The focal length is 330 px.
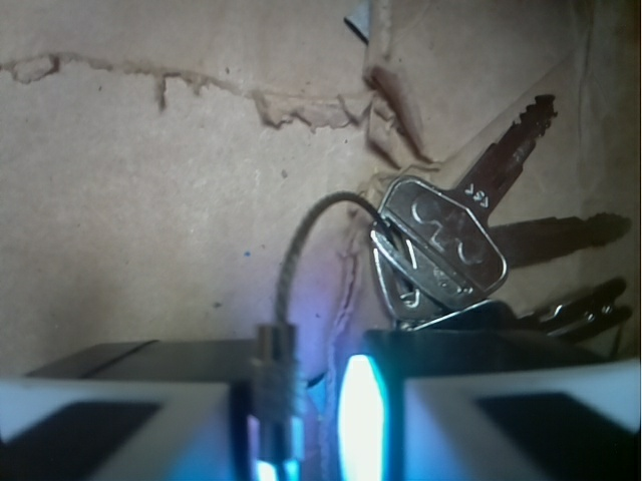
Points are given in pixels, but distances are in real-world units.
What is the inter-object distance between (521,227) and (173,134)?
0.08 meters

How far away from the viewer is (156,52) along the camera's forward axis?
63mm

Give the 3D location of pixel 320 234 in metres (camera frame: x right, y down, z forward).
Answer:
(0.003, -0.002, 0.067)

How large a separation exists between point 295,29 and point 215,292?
56mm

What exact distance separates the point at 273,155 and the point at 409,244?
0.03 meters

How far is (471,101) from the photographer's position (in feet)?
0.23

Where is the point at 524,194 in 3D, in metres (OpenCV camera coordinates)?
(0.049, -0.011, 0.072)

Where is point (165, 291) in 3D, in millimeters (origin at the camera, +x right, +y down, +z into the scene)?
(-27, 9, 62)

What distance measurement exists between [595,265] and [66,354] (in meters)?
0.11

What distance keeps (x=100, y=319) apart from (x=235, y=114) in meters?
0.05

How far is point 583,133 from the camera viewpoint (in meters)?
0.07

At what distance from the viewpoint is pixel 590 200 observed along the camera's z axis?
7.2cm

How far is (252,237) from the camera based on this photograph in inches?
2.57

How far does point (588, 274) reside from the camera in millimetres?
72

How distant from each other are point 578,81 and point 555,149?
0.71 inches

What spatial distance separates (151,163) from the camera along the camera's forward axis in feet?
0.20

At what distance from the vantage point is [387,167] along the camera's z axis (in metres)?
0.07

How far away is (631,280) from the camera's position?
0.229 feet
